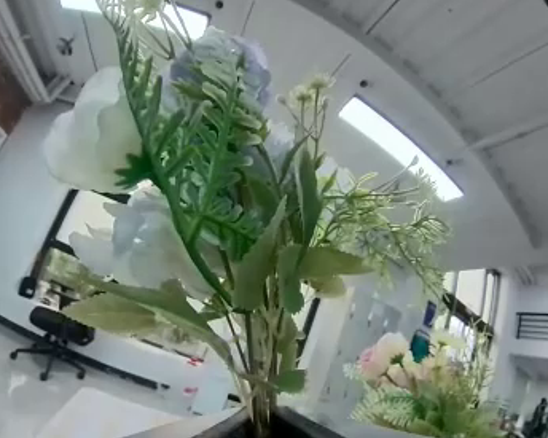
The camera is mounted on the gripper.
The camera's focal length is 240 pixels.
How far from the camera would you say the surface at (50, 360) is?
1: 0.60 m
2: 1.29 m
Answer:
2
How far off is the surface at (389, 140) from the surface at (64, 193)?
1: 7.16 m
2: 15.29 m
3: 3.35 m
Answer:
3
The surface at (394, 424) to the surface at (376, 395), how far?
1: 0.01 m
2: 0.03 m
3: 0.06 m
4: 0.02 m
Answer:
2
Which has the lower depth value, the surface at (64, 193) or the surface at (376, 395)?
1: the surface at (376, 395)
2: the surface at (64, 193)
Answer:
1
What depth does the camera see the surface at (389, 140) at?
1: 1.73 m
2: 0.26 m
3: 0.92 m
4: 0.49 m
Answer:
1
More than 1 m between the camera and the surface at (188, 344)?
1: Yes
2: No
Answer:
1
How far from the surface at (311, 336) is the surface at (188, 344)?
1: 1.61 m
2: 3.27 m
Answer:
1
